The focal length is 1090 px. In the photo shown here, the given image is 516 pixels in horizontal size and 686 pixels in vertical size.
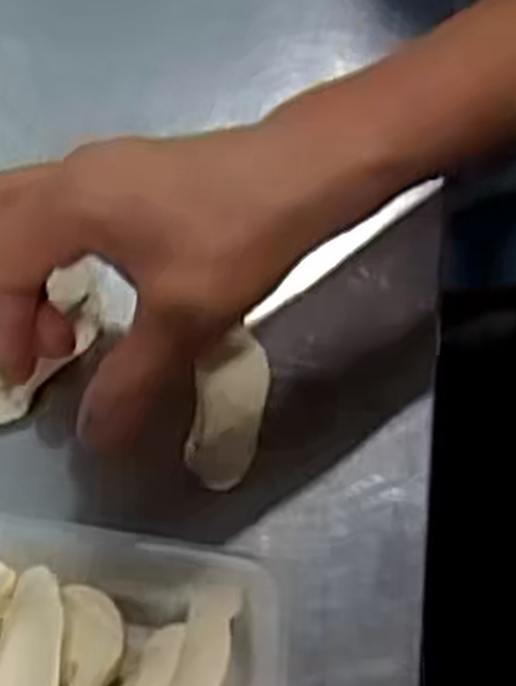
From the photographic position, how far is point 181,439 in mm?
393

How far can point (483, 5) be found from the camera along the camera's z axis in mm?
382

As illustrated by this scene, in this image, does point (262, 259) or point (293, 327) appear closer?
point (262, 259)

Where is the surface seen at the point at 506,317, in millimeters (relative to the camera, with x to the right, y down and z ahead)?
(114, -13, 519)

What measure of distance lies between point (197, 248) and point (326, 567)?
0.418 feet

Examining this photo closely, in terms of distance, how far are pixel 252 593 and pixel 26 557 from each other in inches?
2.86

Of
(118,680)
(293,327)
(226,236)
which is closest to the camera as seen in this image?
(226,236)

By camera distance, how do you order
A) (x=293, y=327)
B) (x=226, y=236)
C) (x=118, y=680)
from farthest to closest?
(x=293, y=327), (x=118, y=680), (x=226, y=236)

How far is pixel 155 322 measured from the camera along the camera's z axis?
12.61 inches

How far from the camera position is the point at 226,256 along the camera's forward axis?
0.32m

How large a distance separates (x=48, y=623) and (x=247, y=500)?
0.08 metres

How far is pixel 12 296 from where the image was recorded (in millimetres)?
334

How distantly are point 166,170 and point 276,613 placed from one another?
144 mm

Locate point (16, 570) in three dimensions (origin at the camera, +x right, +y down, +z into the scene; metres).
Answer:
(-0.078, 0.072, 0.357)

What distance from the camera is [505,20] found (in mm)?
370

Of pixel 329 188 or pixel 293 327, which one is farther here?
pixel 293 327

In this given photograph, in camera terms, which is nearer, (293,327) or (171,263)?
(171,263)

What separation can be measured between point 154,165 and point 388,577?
6.35 inches

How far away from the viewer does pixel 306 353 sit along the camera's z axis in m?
0.42

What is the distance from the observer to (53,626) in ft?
1.15

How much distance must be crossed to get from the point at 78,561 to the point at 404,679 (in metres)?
0.11

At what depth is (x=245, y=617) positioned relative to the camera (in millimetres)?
357

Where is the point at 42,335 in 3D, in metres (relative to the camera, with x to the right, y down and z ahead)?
(-0.071, -0.003, 0.356)
